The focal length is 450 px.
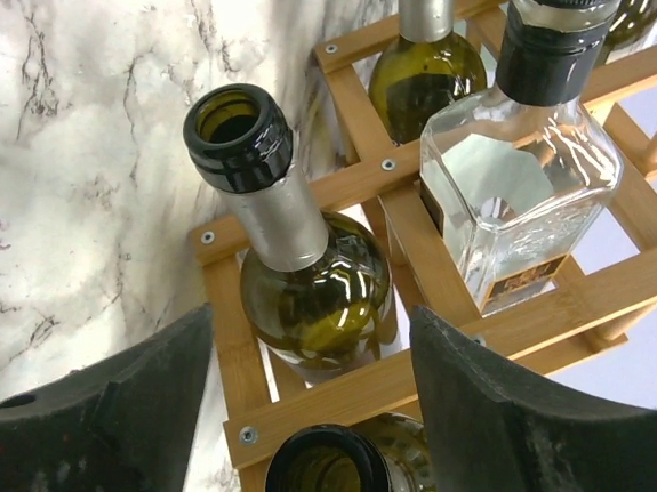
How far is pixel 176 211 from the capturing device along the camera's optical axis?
0.232m

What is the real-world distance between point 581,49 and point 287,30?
183mm

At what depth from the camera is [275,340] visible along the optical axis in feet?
0.681

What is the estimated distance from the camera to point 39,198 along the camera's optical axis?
0.164m

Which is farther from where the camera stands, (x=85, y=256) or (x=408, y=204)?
(x=408, y=204)

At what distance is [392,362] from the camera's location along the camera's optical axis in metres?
0.191

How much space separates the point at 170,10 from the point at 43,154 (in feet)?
0.266

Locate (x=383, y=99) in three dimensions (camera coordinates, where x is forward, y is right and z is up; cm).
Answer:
(27.2, 3.3, 8.8)

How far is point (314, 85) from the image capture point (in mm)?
317

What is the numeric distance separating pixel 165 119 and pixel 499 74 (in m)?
0.143

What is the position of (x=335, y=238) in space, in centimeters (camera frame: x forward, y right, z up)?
(19.1, 0.3, 0.3)

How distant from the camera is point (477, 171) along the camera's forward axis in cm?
18.1

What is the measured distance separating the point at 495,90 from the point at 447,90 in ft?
0.329

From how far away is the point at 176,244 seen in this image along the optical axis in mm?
239

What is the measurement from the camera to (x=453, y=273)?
21.5cm

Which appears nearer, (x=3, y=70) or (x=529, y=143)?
(x=3, y=70)

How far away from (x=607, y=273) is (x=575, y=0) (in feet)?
0.394

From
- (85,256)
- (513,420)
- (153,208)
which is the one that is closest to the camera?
(513,420)

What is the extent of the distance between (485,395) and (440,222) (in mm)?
150

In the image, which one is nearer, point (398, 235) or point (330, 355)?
point (330, 355)

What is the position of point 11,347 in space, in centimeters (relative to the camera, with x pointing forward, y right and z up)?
(17.2, -12.3, -4.0)

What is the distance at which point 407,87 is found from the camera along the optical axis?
0.261m

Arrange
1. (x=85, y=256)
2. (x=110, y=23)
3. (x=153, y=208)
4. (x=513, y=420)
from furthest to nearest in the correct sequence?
(x=153, y=208)
(x=85, y=256)
(x=110, y=23)
(x=513, y=420)
